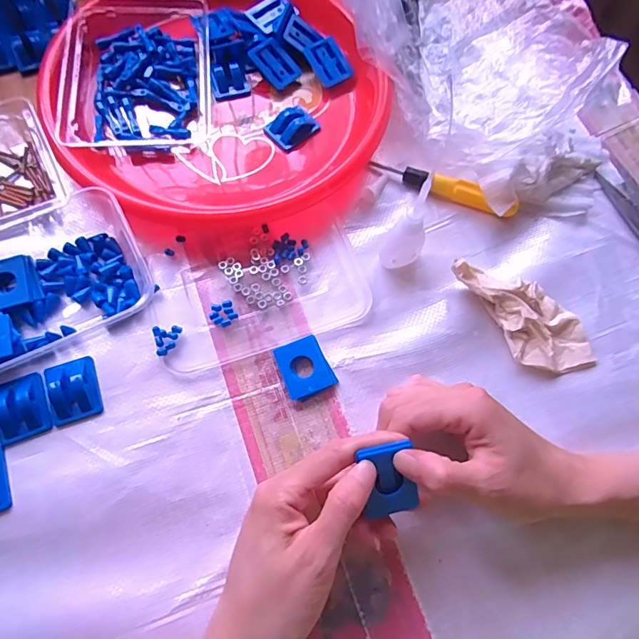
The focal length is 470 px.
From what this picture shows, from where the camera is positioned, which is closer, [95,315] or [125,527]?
[125,527]

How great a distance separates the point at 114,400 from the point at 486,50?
426 mm

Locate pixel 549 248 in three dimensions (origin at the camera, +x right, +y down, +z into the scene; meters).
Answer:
(0.197, -0.061, 0.400)

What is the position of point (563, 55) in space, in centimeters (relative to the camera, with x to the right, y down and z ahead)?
(20.5, -22.1, 39.2)

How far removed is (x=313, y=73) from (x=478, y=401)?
13.87 inches

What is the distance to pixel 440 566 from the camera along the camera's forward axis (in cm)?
30.8

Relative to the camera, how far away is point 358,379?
354 millimetres

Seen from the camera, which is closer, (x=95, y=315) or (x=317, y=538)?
(x=317, y=538)

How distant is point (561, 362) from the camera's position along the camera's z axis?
0.365 metres

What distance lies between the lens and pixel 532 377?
0.356 m

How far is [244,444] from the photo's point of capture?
0.334 m

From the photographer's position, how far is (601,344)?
374 millimetres

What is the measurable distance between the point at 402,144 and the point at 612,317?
23.3cm

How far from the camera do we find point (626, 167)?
43.5cm

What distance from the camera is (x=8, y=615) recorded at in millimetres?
283

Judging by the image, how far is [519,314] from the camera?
1.161ft

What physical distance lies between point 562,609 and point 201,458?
25.7cm

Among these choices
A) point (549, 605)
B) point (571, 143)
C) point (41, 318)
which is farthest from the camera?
point (571, 143)

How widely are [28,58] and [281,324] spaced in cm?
36.9

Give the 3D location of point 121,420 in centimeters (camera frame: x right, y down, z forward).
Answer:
(-14.2, 7.2, 33.5)

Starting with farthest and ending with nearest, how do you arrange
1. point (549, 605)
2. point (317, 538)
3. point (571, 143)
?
point (571, 143) > point (549, 605) > point (317, 538)

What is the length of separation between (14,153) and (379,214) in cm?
32.7

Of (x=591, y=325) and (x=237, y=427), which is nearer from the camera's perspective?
(x=237, y=427)
